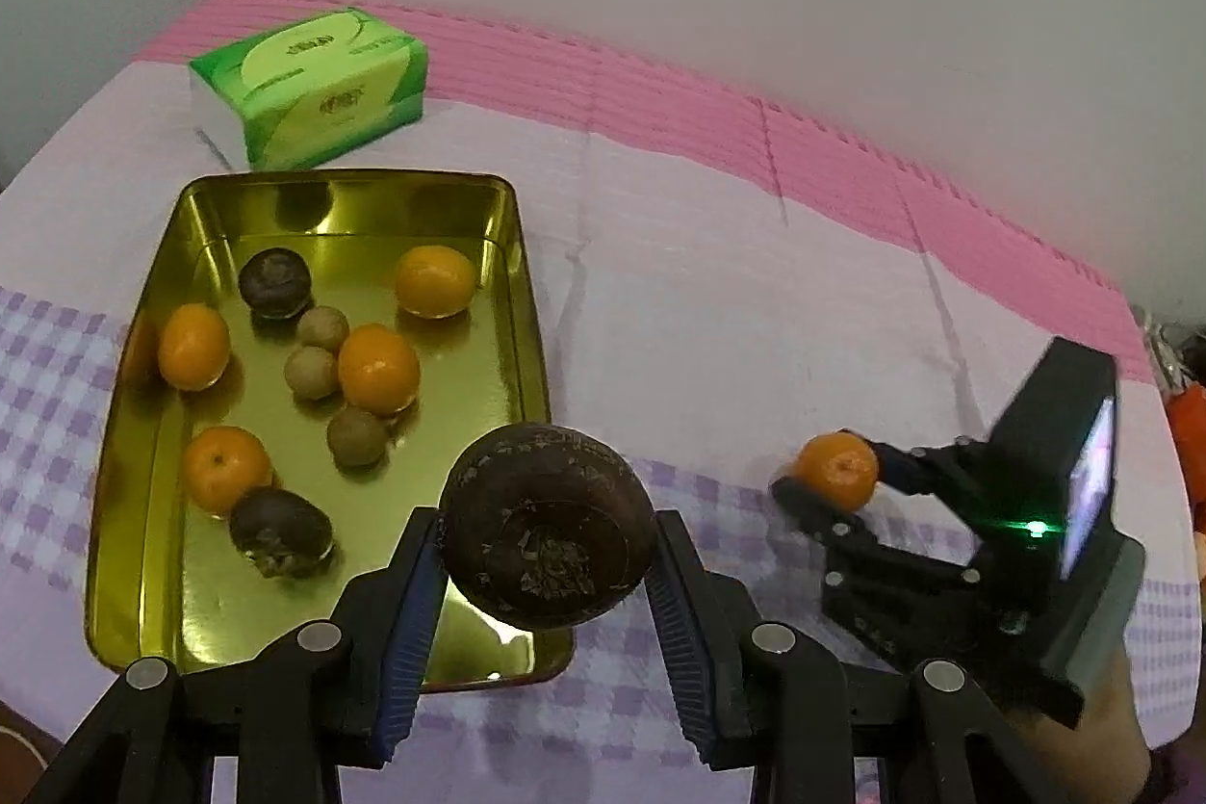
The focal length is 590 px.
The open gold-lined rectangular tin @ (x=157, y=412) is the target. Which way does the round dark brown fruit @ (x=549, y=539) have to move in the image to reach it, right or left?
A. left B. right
A.

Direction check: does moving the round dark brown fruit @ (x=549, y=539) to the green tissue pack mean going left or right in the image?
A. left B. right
A.

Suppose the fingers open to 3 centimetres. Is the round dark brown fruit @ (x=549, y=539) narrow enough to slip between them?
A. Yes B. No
B.

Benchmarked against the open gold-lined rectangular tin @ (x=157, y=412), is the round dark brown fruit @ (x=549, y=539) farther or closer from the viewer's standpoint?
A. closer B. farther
A.

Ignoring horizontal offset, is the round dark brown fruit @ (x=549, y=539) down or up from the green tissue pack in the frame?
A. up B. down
B.

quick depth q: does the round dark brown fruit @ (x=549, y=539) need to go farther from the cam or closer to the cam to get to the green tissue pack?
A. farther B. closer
A.

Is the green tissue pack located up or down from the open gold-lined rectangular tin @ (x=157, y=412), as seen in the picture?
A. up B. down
A.

